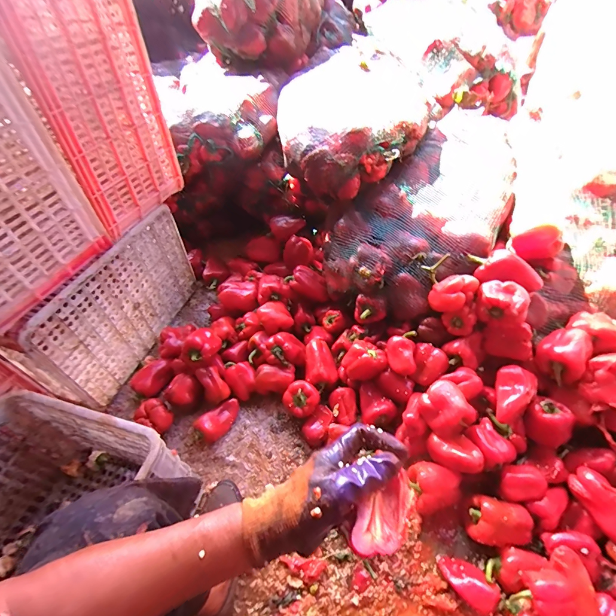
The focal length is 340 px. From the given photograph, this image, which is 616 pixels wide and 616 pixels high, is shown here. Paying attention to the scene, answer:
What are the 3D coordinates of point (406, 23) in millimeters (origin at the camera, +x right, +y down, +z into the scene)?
(359, -1034, 1222)

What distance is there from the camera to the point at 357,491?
0.982 feet

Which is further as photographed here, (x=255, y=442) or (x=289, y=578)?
(x=255, y=442)

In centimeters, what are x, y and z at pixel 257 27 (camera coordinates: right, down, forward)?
(-16.0, -88.7, 106.4)

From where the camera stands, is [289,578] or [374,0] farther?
[374,0]

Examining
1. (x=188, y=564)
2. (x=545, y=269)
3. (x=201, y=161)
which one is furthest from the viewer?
(x=201, y=161)

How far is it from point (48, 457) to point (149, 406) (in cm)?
21.7

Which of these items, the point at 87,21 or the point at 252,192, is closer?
the point at 87,21

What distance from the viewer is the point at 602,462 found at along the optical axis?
69.3 cm

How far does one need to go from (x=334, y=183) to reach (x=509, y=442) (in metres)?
0.73

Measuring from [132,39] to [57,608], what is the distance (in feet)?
2.99

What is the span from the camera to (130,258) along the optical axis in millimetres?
851

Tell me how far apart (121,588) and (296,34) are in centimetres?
141.5

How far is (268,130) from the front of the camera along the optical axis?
1.05m

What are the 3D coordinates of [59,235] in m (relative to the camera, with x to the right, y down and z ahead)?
(-0.485, -0.141, 0.657)

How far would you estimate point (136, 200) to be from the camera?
0.82 metres

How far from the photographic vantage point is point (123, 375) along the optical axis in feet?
3.03

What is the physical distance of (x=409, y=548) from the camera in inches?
27.19

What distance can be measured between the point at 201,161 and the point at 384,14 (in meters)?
0.96

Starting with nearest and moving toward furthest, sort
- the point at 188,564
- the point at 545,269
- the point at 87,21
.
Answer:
the point at 188,564 < the point at 87,21 < the point at 545,269

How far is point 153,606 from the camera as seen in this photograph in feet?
0.90

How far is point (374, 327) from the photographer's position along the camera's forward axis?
91.7 cm

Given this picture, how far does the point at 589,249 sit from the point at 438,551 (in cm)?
77.3
